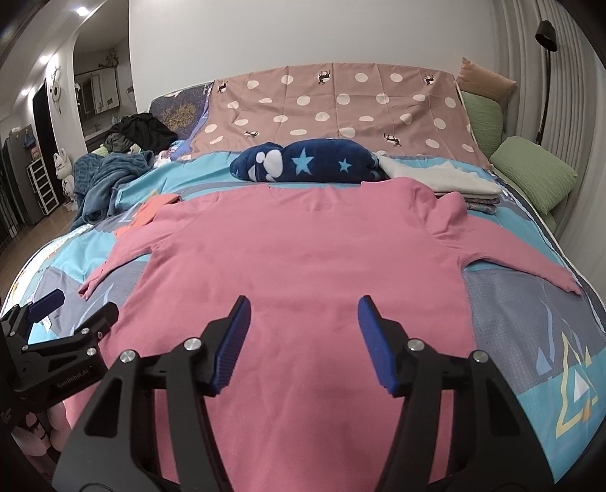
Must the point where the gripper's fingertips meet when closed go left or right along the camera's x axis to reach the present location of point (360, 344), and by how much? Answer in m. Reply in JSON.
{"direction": "right", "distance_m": 0.046}

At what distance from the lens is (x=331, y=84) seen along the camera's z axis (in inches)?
39.83

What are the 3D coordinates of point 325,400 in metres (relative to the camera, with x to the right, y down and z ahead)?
(0.016, 0.116, 0.138)

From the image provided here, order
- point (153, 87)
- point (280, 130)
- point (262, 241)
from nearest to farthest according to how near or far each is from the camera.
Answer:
point (262, 241) → point (280, 130) → point (153, 87)

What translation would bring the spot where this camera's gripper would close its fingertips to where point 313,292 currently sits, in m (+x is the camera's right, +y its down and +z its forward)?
(0.009, 0.015, 0.094)

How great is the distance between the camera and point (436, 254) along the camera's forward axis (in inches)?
9.74

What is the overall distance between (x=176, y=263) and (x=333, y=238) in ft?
0.663

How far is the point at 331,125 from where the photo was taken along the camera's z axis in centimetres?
90.6

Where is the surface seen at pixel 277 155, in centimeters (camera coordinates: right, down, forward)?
(-5.8, -18.6, 49.2)

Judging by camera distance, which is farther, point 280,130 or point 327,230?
point 280,130

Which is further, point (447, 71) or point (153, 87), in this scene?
point (153, 87)

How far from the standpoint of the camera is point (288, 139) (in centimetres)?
84.4

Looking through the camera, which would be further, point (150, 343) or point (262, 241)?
point (262, 241)

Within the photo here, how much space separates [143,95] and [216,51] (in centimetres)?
75.1

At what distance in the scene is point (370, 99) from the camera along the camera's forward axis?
981 mm

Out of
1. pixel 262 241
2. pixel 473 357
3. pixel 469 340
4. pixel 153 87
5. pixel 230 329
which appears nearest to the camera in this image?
pixel 473 357

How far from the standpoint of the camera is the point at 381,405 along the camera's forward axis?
13.0 centimetres

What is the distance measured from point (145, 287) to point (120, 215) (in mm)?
672

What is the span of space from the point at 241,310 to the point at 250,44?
1.548m

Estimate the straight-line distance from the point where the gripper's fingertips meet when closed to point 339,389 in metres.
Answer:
0.080

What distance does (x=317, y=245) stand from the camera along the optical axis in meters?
0.280

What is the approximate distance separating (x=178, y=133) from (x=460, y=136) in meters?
1.521

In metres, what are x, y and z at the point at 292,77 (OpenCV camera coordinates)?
(-0.058, -0.879, 1.043)

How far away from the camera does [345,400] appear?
136mm

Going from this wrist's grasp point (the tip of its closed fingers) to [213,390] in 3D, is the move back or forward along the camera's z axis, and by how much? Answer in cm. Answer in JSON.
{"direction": "back", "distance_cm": 7.1}

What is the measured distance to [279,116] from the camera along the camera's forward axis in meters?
0.999

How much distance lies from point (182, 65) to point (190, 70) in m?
0.094
